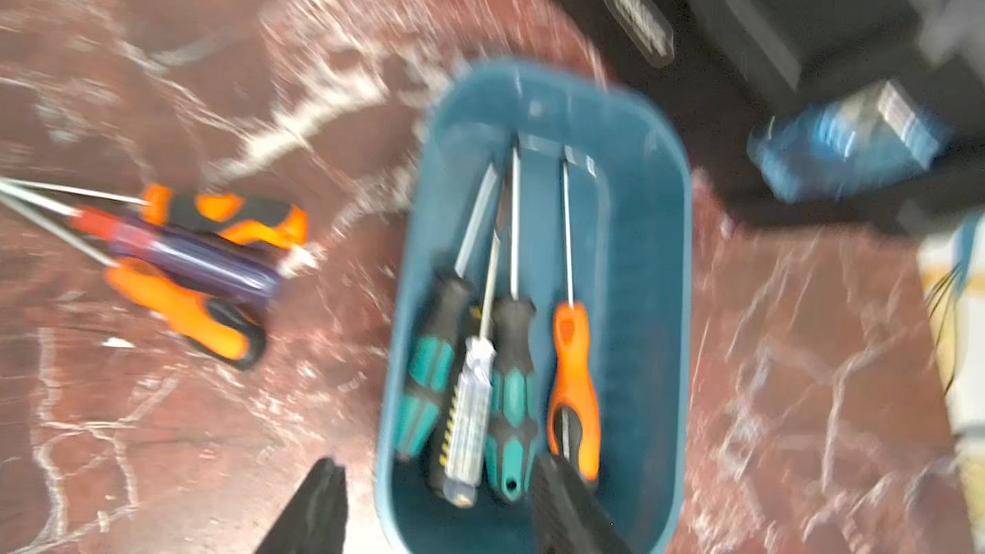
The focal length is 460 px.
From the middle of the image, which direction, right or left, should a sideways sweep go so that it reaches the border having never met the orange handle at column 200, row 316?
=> right
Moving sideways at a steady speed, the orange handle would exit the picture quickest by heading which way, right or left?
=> left
